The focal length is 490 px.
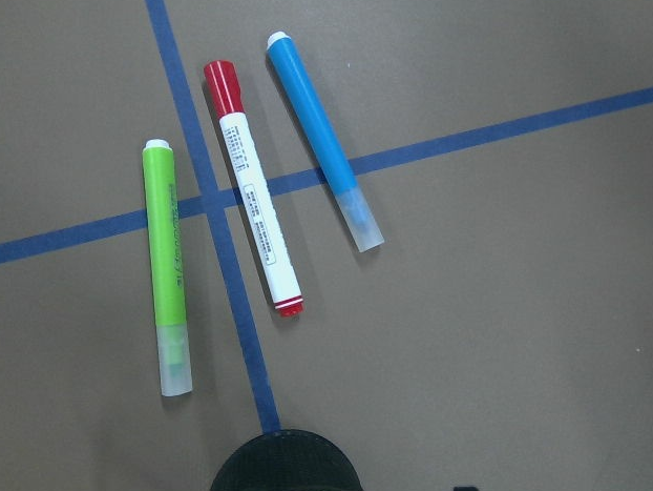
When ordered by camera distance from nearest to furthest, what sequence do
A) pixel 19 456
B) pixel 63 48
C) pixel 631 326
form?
pixel 19 456 < pixel 63 48 < pixel 631 326

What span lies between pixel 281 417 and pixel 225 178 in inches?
5.30

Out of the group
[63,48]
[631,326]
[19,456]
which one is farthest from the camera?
[631,326]

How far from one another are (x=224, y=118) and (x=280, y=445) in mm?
174

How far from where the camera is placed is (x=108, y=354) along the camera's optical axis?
0.826ft

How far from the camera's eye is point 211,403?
10.11 inches

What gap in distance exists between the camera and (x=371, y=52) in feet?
0.968

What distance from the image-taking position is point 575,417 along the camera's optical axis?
0.287 meters

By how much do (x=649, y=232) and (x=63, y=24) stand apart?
0.371m

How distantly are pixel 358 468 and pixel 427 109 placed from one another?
0.210m

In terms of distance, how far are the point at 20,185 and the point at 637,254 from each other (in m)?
0.362

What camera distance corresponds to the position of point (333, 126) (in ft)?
0.937

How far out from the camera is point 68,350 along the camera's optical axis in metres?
0.249

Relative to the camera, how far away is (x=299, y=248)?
27.4cm

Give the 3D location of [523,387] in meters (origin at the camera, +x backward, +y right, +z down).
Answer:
(-0.284, 0.115, 0.083)

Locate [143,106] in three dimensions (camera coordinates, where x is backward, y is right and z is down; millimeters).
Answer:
(-270, -102, -77)

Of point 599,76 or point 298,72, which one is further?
point 599,76

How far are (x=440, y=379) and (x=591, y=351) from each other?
97mm

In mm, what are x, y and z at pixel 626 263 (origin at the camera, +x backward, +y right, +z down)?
(-304, 187, 11)

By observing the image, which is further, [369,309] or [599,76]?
[599,76]

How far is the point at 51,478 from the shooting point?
0.240 metres

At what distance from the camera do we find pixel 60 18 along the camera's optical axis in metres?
0.268

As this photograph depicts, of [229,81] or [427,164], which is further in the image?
[427,164]
